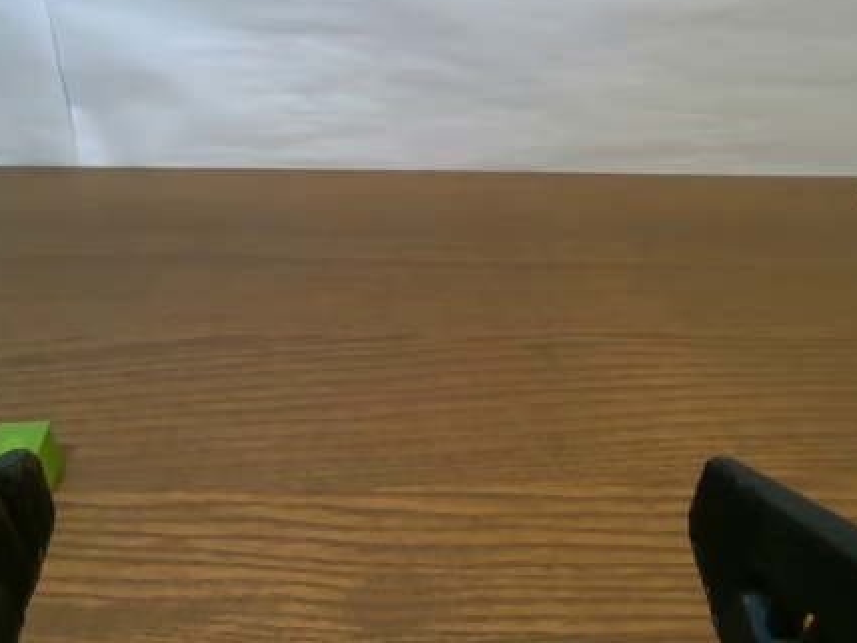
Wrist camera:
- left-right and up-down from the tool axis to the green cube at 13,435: 17 centimetres left, then 13 centimetres down
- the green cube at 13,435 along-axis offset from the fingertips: 16 centimetres
